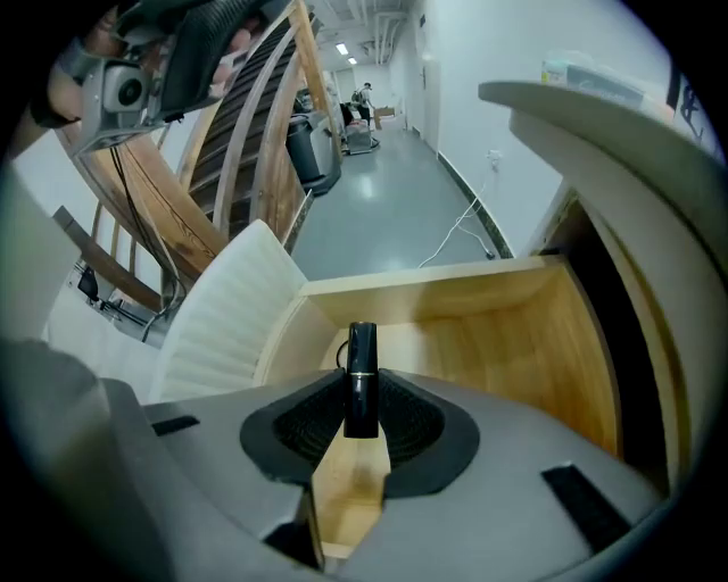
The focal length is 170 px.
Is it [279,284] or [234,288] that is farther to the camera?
[279,284]

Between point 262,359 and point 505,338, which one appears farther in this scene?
point 505,338

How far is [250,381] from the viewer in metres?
0.120

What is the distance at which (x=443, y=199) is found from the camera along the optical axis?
122.7 centimetres

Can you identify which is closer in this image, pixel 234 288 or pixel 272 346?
pixel 234 288

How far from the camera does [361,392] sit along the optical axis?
0.351 ft

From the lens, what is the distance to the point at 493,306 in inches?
7.48

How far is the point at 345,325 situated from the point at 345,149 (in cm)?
275.2

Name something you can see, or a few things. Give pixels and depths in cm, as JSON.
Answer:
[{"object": "open drawer", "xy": [489, 330], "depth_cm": 19.6}, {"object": "makeup", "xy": [361, 380], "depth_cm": 10.9}]

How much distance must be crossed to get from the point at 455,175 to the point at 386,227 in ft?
3.323

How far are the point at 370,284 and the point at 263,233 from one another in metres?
0.095

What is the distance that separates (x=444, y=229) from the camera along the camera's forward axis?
105.1 cm

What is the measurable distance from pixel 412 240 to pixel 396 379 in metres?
1.044

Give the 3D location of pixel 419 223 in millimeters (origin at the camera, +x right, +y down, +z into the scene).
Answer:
(383, -459, 1106)

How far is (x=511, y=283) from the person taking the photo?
14.4 cm

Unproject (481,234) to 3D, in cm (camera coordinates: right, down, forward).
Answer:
(77.4, -36.1, 96.2)

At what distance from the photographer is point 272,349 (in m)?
0.133

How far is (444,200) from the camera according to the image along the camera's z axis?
1216 mm
